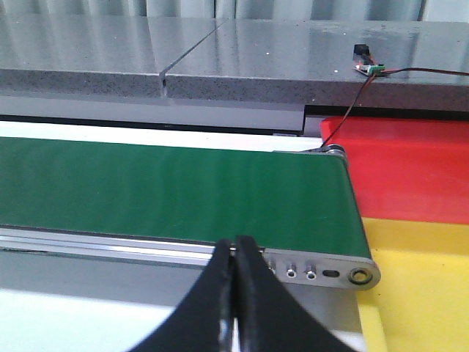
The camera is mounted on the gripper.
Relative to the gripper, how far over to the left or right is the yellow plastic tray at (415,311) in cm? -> right by 14.4 centimeters
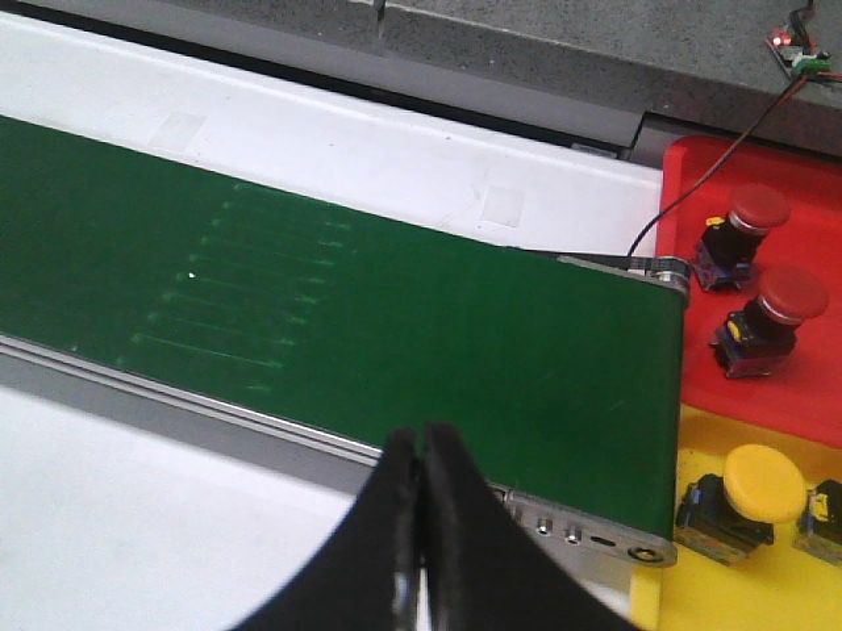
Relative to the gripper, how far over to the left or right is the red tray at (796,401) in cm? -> right by 23.7 centimeters
